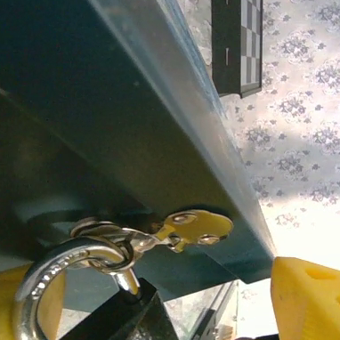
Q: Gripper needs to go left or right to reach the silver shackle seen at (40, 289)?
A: left
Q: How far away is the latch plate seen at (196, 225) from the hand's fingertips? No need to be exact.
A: 2 centimeters
